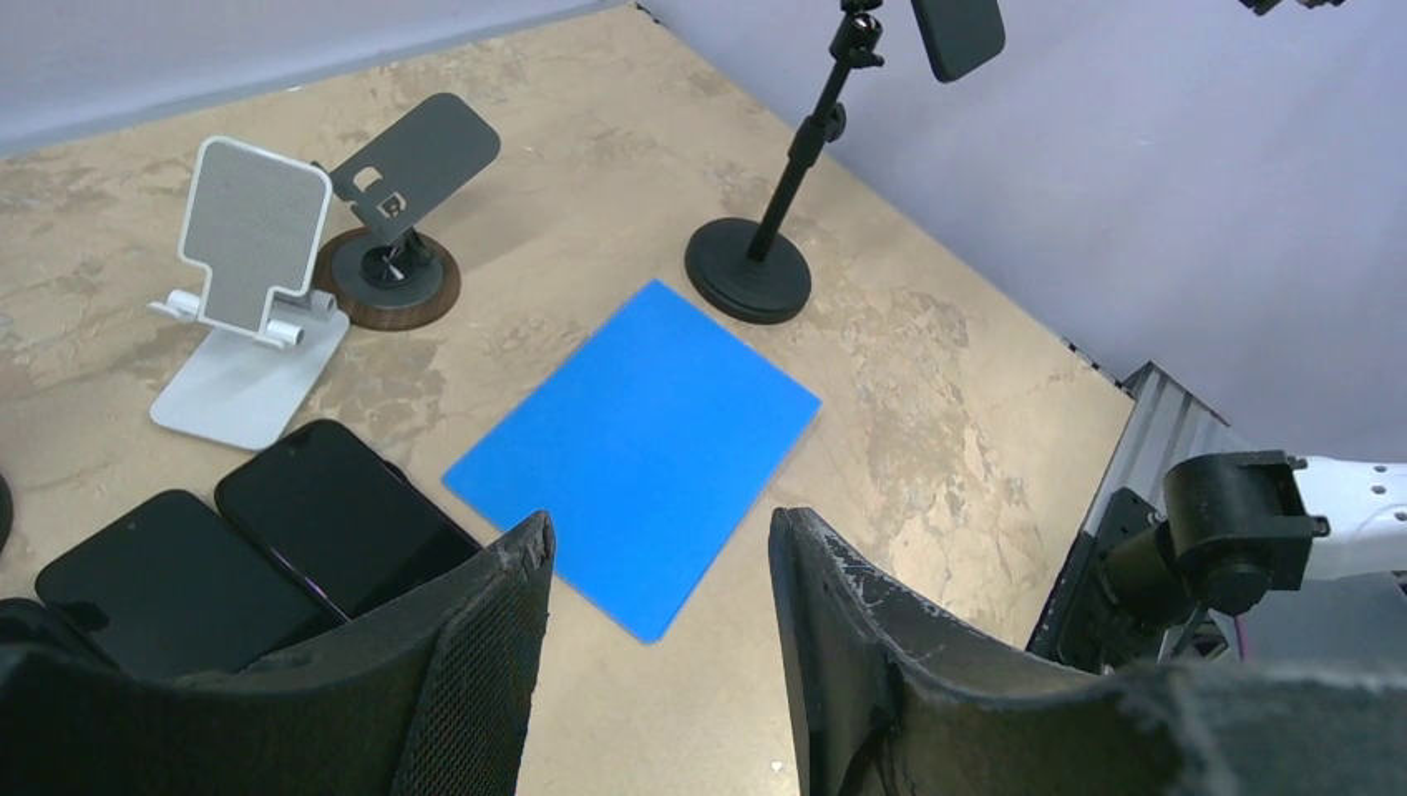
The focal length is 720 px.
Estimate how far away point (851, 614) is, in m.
0.096
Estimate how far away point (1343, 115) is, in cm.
54.8
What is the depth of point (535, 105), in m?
0.655
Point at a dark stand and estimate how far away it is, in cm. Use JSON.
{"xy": [745, 264], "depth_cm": 60.0}
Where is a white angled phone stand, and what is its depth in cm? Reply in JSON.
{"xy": [261, 194], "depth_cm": 36.6}
